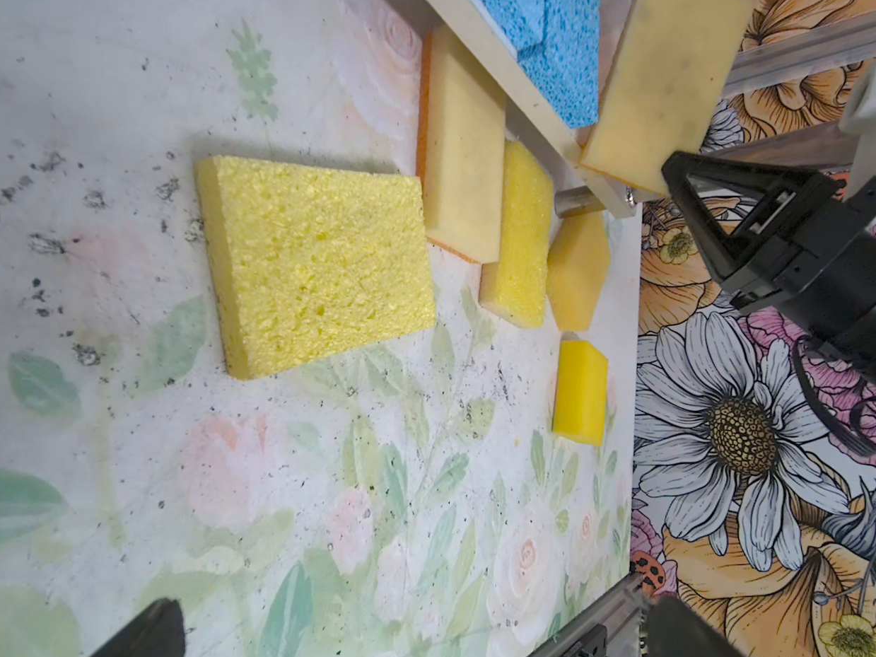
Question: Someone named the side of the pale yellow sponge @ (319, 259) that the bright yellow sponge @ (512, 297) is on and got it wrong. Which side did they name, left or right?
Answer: left

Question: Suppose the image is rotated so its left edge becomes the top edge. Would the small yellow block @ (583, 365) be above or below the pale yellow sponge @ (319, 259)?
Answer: below

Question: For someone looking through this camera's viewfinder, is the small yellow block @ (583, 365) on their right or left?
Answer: right

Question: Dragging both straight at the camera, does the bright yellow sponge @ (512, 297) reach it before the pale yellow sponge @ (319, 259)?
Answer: no

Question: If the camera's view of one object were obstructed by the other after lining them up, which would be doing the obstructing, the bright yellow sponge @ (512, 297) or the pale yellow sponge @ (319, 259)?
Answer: the pale yellow sponge

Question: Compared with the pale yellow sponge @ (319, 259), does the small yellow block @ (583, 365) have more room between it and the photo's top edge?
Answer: yes

